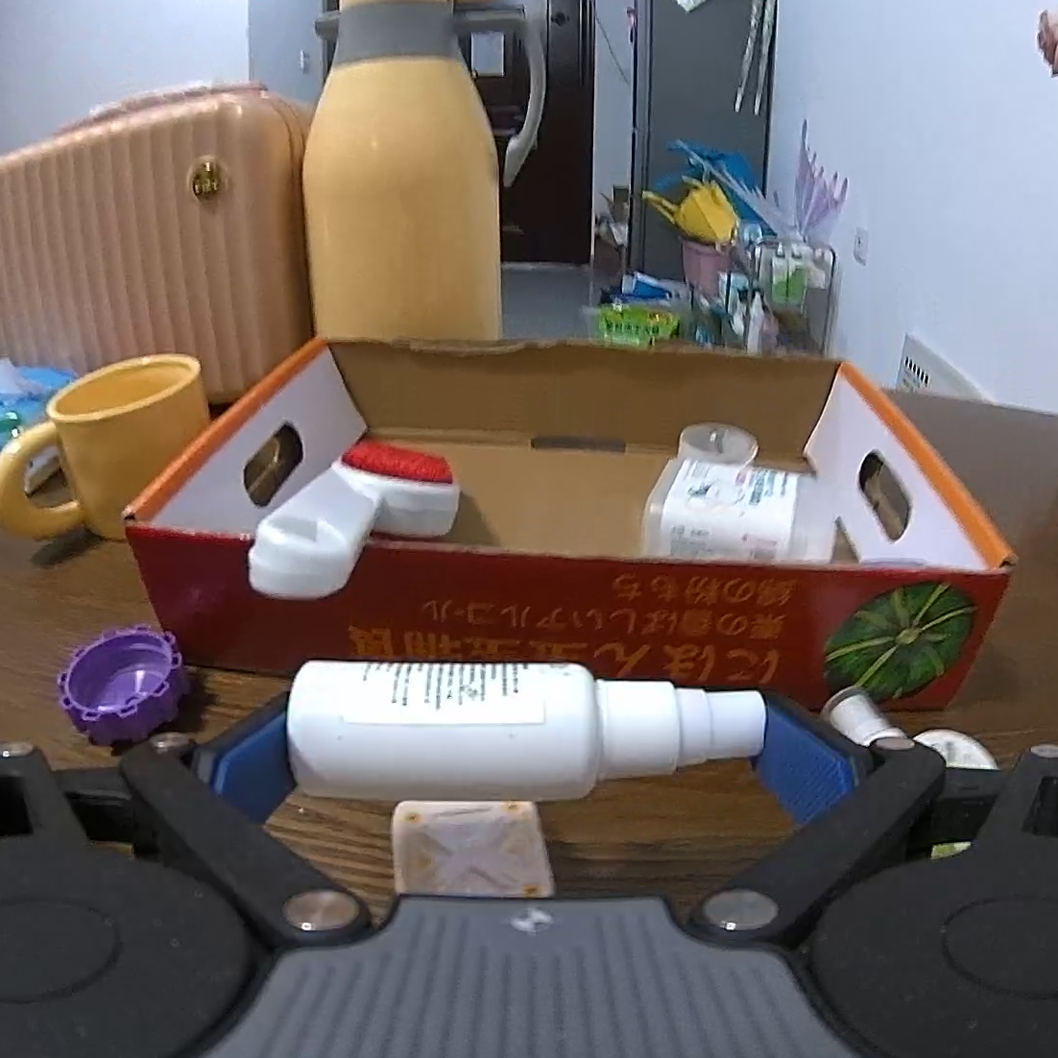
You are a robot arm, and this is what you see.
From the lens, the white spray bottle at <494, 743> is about 0.118 m away.
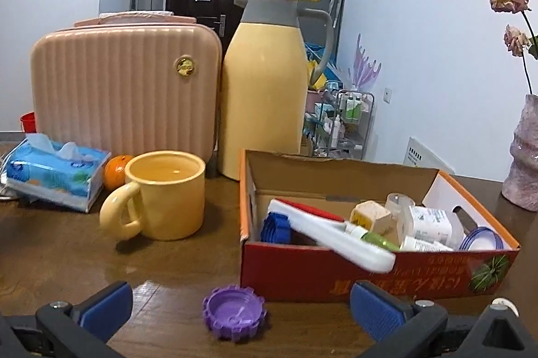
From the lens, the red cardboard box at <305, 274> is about 0.303 m away.
